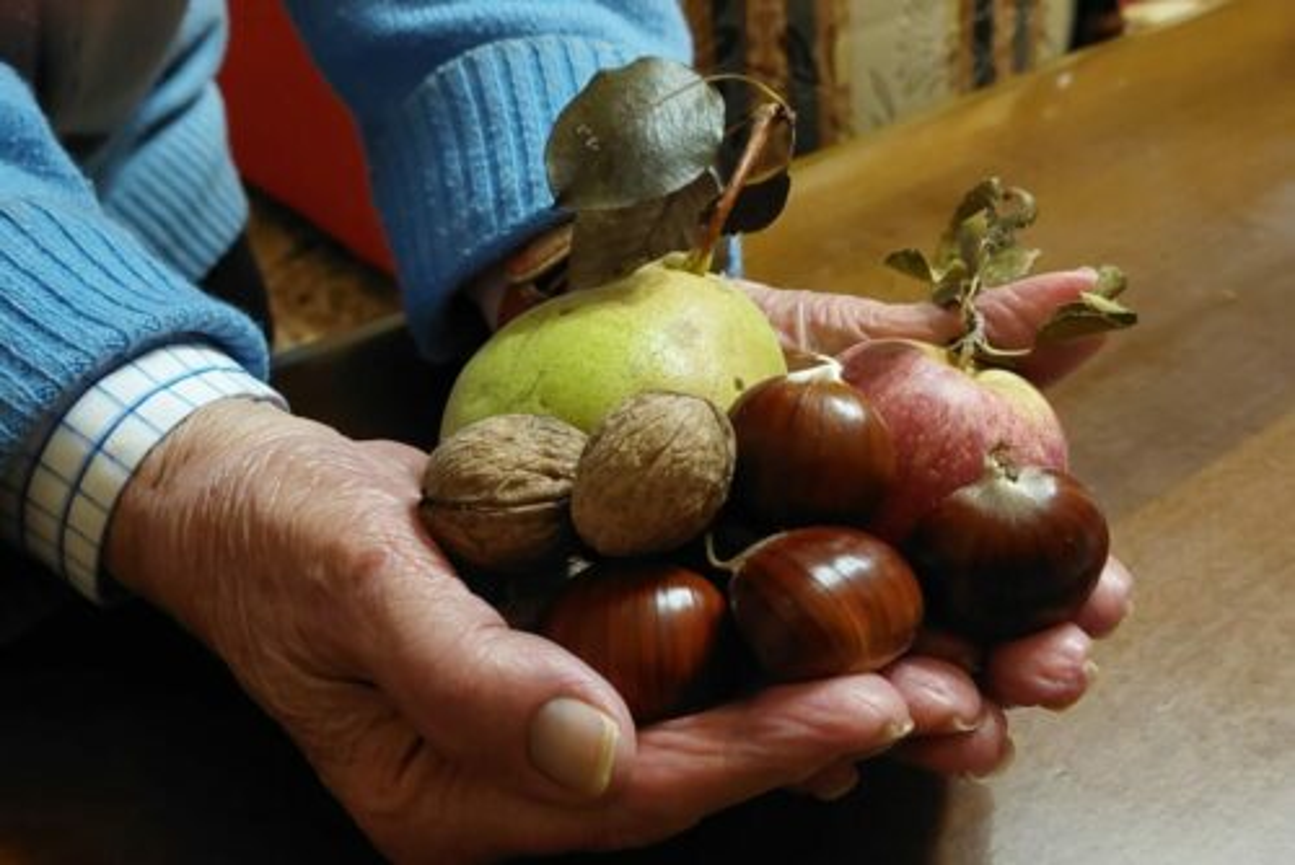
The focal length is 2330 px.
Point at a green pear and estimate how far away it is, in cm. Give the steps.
Pixel: (620, 350)
Endpoints: (454, 384), (765, 319)
Span in pixels = sqrt((765 - 454)^2 + (384 - 319)^2) = 318 px
Physical span ≈ 6.7 cm
Depth = focal length * physical span / span in pixels = 2330 * 6.7 / 318 = 49.1 cm
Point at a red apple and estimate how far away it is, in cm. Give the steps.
Pixel: (946, 423)
Endpoints: (845, 379), (1065, 454)
Span in pixels = sqrt((1065 - 845)^2 + (454 - 379)^2) = 232 px
Physical span ≈ 4.8 cm
Depth = focal length * physical span / span in pixels = 2330 * 4.8 / 232 = 48.2 cm
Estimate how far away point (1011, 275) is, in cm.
52.6
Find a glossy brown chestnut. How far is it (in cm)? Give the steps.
Pixel: (1008, 552)
Endpoints: (923, 589), (1099, 511)
Span in pixels = sqrt((1099 - 923)^2 + (589 - 511)^2) = 193 px
Physical span ≈ 3.7 cm
Depth = focal length * physical span / span in pixels = 2330 * 3.7 / 193 = 44.7 cm
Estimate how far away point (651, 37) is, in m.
0.66
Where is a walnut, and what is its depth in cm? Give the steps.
Pixel: (503, 493)
Endpoints: (449, 552), (565, 423)
Span in pixels = sqrt((565 - 449)^2 + (552 - 423)^2) = 173 px
Physical span ≈ 3.4 cm
Depth = focal length * physical span / span in pixels = 2330 * 3.4 / 173 = 45.8 cm
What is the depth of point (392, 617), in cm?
43.5
